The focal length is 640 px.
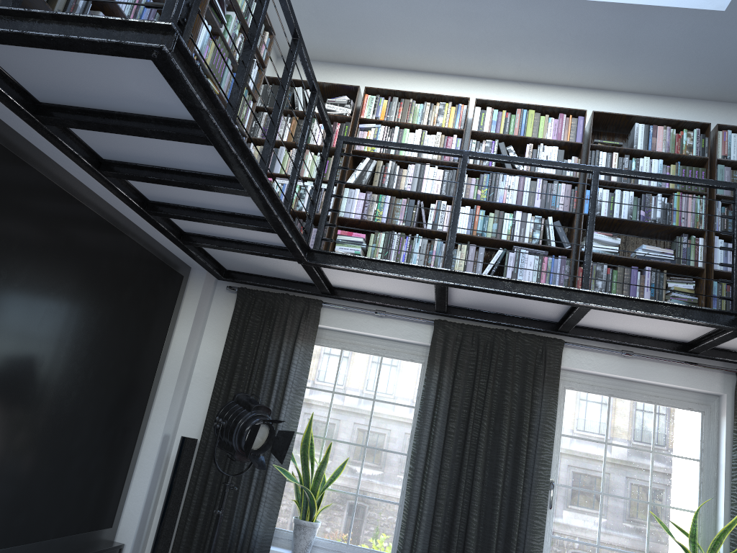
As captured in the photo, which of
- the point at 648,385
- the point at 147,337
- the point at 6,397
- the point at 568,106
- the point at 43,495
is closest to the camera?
the point at 6,397

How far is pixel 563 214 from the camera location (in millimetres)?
4726

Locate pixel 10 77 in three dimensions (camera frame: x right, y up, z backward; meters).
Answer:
(-1.42, 0.69, -2.52)

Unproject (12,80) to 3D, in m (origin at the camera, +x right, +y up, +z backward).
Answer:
(-1.42, 0.68, -2.54)

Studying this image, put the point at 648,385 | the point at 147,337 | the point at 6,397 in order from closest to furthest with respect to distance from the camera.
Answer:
the point at 6,397 < the point at 147,337 < the point at 648,385

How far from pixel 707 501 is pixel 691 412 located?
653 millimetres

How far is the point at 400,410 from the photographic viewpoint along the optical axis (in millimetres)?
4782

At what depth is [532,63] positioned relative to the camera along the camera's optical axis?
16.8 ft

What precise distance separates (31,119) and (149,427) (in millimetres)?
2595

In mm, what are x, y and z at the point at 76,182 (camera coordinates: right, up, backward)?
(-1529, 358, -3340)

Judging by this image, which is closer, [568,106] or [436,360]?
[436,360]

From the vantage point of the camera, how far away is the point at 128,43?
6.52 feet

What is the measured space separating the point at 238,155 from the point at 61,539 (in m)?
2.60

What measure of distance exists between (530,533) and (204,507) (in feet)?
7.32

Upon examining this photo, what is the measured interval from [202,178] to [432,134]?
2457 mm

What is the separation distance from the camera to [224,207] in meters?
3.57

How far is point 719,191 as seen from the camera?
462cm

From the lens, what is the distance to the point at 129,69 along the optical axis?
230cm

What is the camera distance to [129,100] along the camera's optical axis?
8.31 ft

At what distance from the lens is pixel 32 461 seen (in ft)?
10.9

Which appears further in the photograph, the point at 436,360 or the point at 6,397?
the point at 436,360

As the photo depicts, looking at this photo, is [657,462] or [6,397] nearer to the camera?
[6,397]

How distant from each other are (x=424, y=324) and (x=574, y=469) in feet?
4.82
